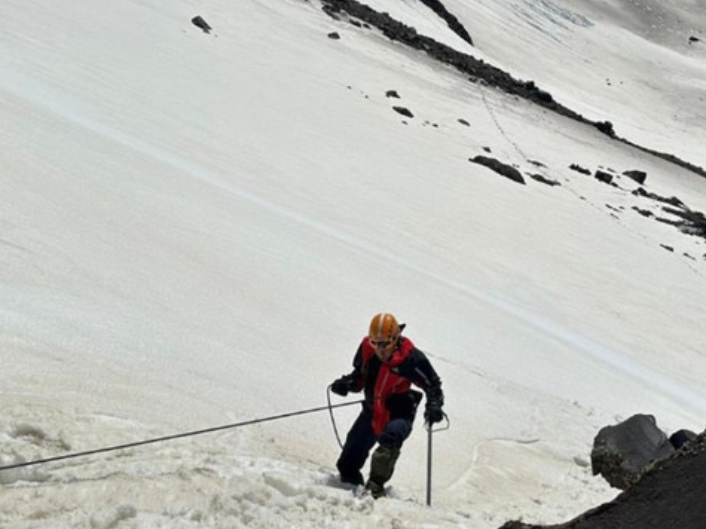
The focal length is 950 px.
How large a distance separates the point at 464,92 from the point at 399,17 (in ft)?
33.5

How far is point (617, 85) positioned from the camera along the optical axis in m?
51.1

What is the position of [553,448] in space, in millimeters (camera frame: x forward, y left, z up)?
(8343, -1770, -1617)

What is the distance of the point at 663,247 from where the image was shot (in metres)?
21.7

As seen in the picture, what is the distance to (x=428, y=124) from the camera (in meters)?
25.3

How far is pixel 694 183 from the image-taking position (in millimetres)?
33291

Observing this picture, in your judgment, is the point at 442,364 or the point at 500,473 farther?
the point at 442,364

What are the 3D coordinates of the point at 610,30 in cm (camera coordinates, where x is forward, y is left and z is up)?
(6008, -1653, 1504)

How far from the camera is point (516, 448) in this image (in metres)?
7.94

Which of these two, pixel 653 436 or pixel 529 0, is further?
pixel 529 0

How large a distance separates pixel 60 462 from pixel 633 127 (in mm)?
43371

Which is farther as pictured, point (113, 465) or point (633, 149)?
point (633, 149)

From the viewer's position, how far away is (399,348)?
589 cm

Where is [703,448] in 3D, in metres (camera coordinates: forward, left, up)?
(3.69, -1.37, -0.72)

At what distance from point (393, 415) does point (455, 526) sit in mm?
954

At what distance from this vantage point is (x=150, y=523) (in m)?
4.42

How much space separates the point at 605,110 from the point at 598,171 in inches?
754

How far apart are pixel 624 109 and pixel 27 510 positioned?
154 feet

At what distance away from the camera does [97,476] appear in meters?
4.80

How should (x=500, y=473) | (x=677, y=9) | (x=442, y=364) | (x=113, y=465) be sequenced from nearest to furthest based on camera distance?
(x=113, y=465)
(x=500, y=473)
(x=442, y=364)
(x=677, y=9)

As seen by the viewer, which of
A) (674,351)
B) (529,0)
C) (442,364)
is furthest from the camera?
(529,0)

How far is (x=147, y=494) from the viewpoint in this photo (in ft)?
15.3

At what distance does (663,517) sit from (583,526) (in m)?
0.32
